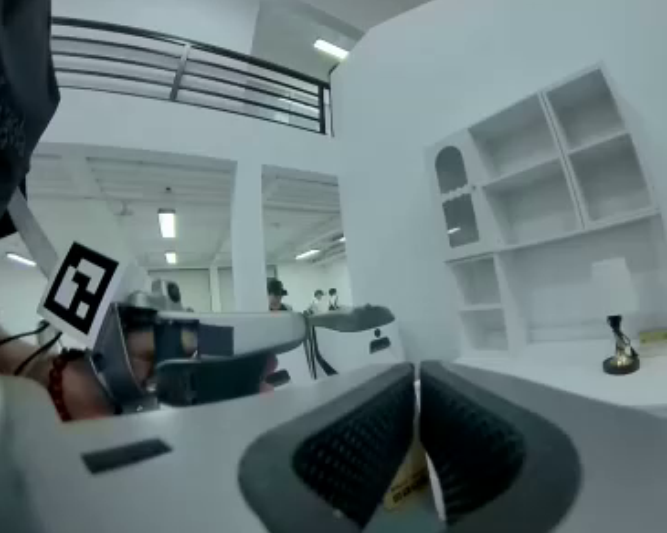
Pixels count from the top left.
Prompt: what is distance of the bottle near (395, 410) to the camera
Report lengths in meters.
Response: bottle not found

